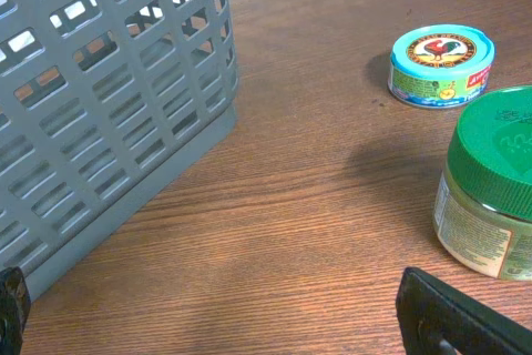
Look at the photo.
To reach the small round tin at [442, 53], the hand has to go right.
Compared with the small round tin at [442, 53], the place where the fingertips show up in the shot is lower.
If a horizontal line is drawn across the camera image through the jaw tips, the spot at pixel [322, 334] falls below it.
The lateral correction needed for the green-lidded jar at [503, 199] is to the right.
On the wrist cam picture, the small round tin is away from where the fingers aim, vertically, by 2.5 cm up.
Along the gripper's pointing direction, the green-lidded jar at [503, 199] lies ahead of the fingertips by 6.3 cm.
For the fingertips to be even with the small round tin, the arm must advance 22.6 cm.
